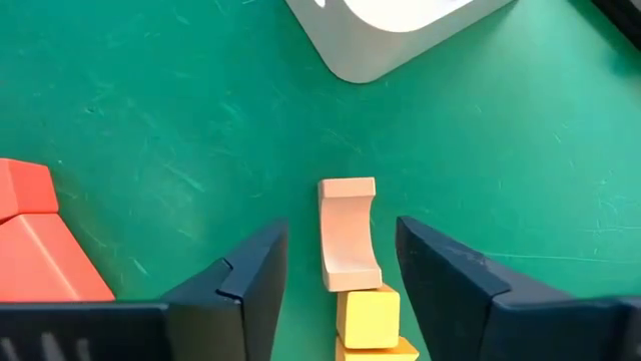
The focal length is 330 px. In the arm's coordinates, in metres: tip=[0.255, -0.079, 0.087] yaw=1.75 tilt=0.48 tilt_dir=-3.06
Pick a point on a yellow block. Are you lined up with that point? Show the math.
Yellow block: at (368, 311)
Spot straight below the gripper: (328, 224)
Gap right in the image ≈ 0.019 m
Gap up in the image ≈ -0.045 m
Image right, in the arm's axes = (cos(yaw), sin(yaw)) = (cos(1.75), sin(1.75)) = (-0.178, 0.984)
Image up, in the arm's axes = (-sin(yaw), cos(yaw)) = (-0.984, -0.178)
Move = gap right × image right + gap up × image up = 0.019 × (-0.178, 0.984) + (-0.045) × (-0.984, -0.178) = (0.041, 0.027) m
Goal = tip + move = (0.255, -0.079) + (0.041, 0.027) = (0.296, -0.052) m
Distance to move = √(0.041² + 0.027²) = 0.049 m
Lined up (within 0.02 m)? 0.049 ≥ 0.02, so no
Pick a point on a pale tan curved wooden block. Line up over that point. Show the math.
Pale tan curved wooden block: at (346, 195)
Spot straight below the gripper: (328, 224)
Gap right in the image ≈ 0.008 m
Gap up in the image ≈ 0.017 m
Image right, in the arm's axes = (cos(yaw), sin(yaw)) = (cos(1.75), sin(1.75)) = (-0.178, 0.984)
Image up, in the arm's axes = (-sin(yaw), cos(yaw)) = (-0.984, -0.178)
Move = gap right × image right + gap up × image up = 0.008 × (-0.178, 0.984) + 0.017 × (-0.984, -0.178) = (-0.018, 0.005) m
Goal = tip + move = (0.255, -0.079) + (-0.018, 0.005) = (0.237, -0.074) m
Distance to move = √((-0.018)² + 0.005²) = 0.019 m
Lined up already (within 0.02 m)? 0.019 < 0.02, so yes
